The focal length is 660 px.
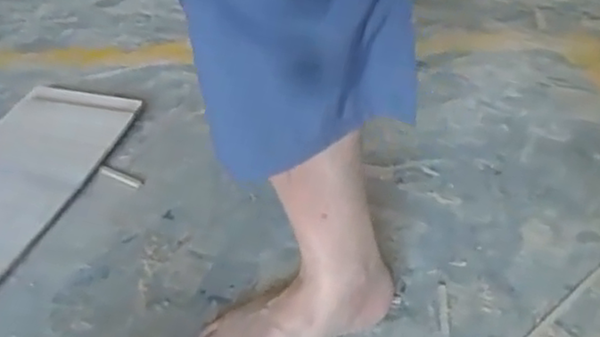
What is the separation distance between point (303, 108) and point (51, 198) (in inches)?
20.66

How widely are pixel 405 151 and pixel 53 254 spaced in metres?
0.51

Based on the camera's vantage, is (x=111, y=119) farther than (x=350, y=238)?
Yes

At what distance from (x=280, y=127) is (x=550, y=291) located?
1.473 feet

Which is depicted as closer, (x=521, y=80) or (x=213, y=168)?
(x=213, y=168)

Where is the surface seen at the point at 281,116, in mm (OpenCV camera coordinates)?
(-13, -38, 477)

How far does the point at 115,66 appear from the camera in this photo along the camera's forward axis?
119.9 cm

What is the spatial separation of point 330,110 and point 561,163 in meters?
0.60

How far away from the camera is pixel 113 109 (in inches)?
41.10

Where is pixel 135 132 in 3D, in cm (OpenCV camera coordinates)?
(-25.2, -5.5, 101.5)

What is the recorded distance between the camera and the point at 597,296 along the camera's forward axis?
29.64 inches

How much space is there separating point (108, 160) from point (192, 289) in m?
0.28

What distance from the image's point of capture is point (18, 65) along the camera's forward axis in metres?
1.18

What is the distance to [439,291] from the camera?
0.76 m

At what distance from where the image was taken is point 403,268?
2.617 feet

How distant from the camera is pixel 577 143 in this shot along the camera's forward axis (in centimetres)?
100.8

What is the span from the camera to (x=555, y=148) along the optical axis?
1003mm

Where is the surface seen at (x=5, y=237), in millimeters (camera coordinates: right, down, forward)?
(-359, 84, 818)

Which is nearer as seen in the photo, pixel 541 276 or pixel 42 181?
pixel 541 276

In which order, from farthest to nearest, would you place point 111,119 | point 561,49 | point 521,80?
point 561,49
point 521,80
point 111,119

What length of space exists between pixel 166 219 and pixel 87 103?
1.034ft

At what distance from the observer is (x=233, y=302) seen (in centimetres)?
74.8

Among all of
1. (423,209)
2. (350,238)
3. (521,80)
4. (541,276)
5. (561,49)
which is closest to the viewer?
(350,238)
